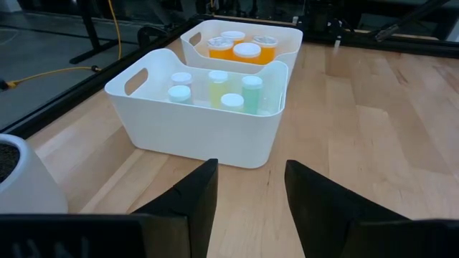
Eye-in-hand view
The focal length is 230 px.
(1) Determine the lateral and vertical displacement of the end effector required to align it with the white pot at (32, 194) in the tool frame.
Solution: left: 161 mm, then down: 49 mm
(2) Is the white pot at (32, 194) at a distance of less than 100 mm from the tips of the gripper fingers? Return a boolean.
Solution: false
